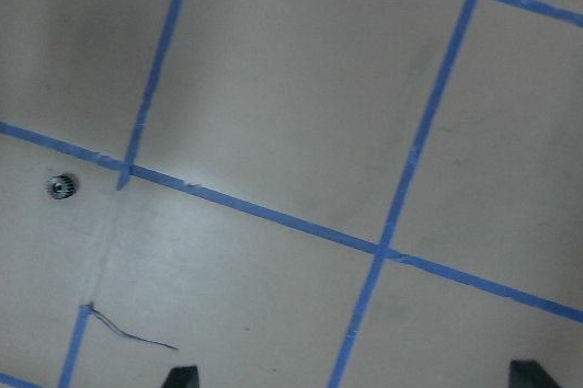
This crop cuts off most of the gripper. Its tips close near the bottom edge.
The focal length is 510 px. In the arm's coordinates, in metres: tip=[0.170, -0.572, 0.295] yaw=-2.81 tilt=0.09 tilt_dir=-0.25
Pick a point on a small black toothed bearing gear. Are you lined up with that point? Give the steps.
Small black toothed bearing gear: at (61, 187)
Where the gripper would land: (352, 239)
Gap right in the picture: about -0.267 m
Gap up in the picture: about 0.053 m
Picture right, in the arm's axes = (cos(yaw), sin(yaw)) = (cos(-2.81), sin(-2.81)) = (-0.946, -0.326)
Picture up, in the arm's axes = (-sin(yaw), cos(yaw)) = (0.326, -0.946)
Move = gap right * picture right + gap up * picture up = -0.267 * (-0.946, -0.326) + 0.053 * (0.326, -0.946) = (0.270, 0.037) m
Target = tip + move = (0.170, -0.572) + (0.270, 0.037) = (0.440, -0.535) m
Distance to move = sqrt(0.270^2 + 0.037^2) = 0.273 m
Lined up (within 0.02 m)? 0.273 >= 0.02, so no
